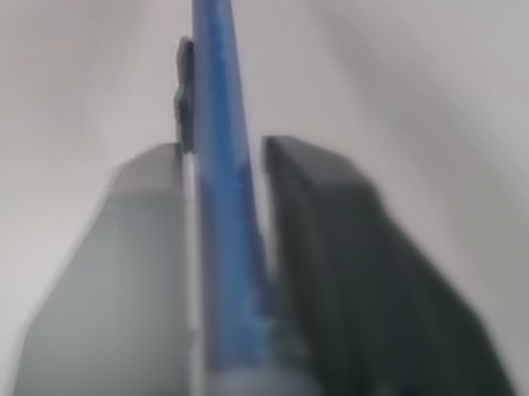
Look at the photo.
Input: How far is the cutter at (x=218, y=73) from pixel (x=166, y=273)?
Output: around 3.9 cm
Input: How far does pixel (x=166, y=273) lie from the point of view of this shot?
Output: around 6.7 cm
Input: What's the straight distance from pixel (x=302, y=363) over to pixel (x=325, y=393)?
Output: around 0.4 cm
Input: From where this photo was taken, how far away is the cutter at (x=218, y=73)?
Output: around 9.8 cm
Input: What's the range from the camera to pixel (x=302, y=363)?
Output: around 6.8 cm
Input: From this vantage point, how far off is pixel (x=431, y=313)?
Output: around 6.7 cm
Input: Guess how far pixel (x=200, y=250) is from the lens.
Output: around 7.6 cm
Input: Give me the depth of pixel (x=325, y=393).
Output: around 6.5 cm
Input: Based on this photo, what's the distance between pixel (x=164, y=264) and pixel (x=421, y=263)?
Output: around 2.4 cm
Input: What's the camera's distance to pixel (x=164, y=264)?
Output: around 6.8 cm
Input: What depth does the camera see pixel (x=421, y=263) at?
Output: around 7.1 cm
